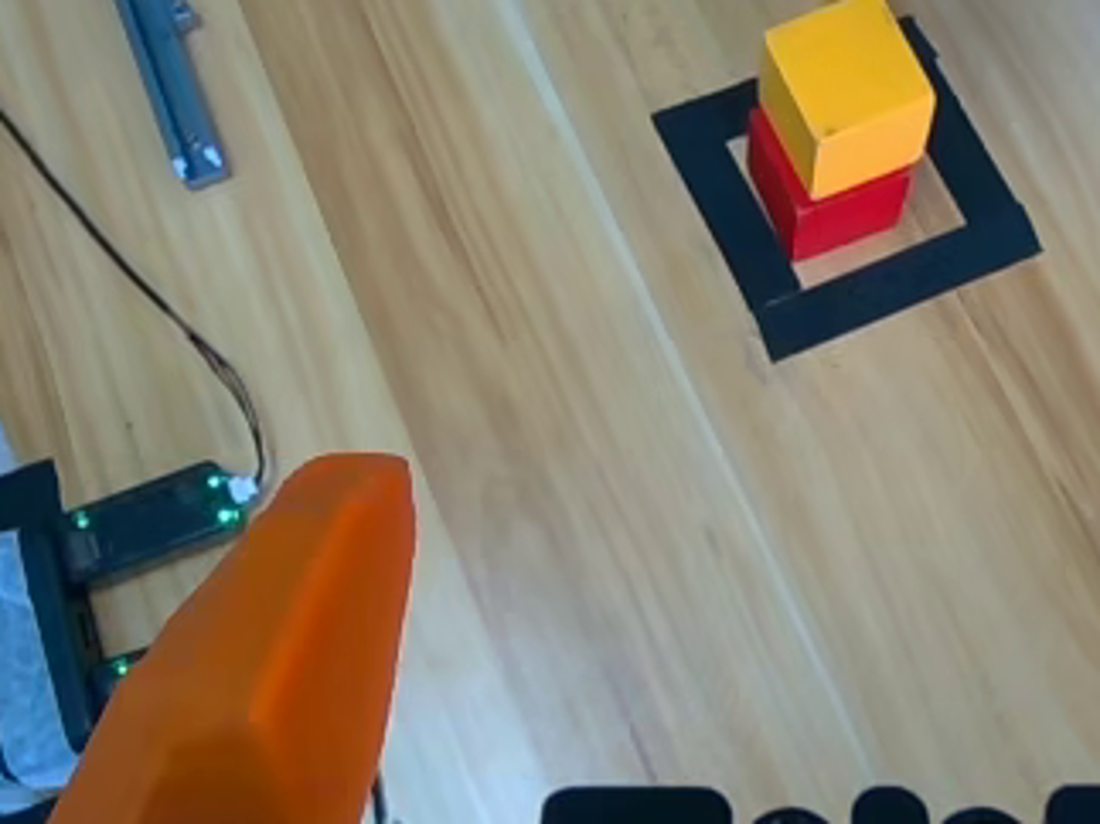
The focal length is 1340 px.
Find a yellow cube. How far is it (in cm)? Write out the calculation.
Location: (849, 97)
Endpoints: (807, 16), (886, 174)
Apparent size = sqrt((886 - 807)^2 + (174 - 16)^2) = 177 px
True size: about 5.3 cm
Distance = focal length * true size / apparent size = 1340 * 5.3 / 177 = 40.1 cm
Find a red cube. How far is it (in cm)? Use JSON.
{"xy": [812, 226], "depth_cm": 43.7}
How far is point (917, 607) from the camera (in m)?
0.425
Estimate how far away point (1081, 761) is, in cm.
41.1
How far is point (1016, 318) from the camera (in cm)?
45.4
